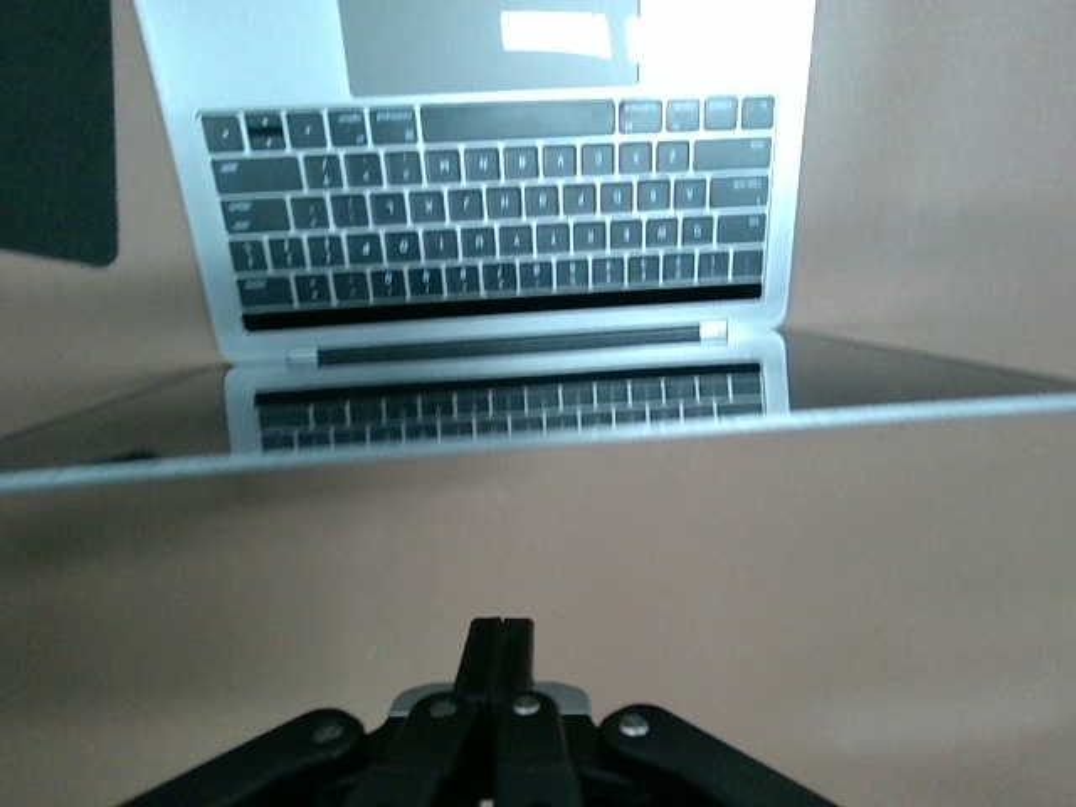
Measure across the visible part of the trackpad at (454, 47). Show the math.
Physical size ≈ 12.9 cm
Opposite edges: (345, 47), (627, 47)
Size in the image = 627 - 345 = 282 px
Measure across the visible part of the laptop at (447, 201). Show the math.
Physical size ≈ 30.2 cm
Opposite edges: (185, 201), (796, 201)
Size in the image = 796 - 185 = 611 px
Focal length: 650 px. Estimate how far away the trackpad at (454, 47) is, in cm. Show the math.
Distance from the camera = focal length · physical size / size in the image = 650 · 12.9 / 282 = 29.7 cm
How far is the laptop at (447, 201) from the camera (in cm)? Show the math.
Distance from the camera = focal length · physical size / size in the image = 650 · 30.2 / 611 = 32.1 cm
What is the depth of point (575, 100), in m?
0.308
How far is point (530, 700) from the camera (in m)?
0.119
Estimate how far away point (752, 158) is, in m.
0.326
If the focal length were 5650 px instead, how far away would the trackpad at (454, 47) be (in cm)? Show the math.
Distance from the camera = focal length · physical size / size in the image = 5650 · 12.9 / 282 = 258.5 cm
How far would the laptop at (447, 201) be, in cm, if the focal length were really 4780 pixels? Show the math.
Distance from the camera = focal length · physical size / size in the image = 4780 · 30.2 / 611 = 236.3 cm
